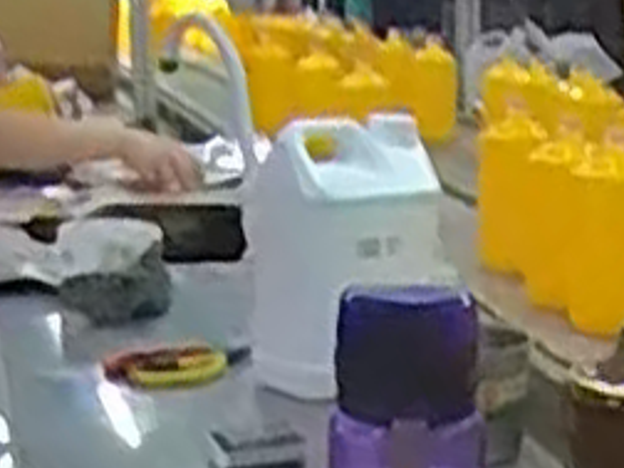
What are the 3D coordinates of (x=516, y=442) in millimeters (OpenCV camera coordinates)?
(153, 156, 1234)

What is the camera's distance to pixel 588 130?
59.29 inches

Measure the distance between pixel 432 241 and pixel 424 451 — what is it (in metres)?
0.570

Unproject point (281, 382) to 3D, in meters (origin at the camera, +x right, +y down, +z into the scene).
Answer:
(-0.029, 0.139, 1.561)

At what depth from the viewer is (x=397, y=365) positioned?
2.362ft

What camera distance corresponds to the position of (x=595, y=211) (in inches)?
59.25

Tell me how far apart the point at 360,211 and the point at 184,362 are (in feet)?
0.746

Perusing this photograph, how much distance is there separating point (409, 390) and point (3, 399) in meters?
0.918

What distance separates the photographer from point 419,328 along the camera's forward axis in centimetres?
70.9

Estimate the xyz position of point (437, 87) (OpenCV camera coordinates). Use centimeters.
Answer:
(17.6, -20.6, 234.9)

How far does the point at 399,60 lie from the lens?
2.317m

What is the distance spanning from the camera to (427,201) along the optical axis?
1.317 meters

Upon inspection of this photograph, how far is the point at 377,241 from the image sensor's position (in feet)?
4.258

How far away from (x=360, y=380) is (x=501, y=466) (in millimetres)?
541

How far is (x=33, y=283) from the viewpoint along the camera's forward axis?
66.73 inches

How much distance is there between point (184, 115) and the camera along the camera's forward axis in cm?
277.6
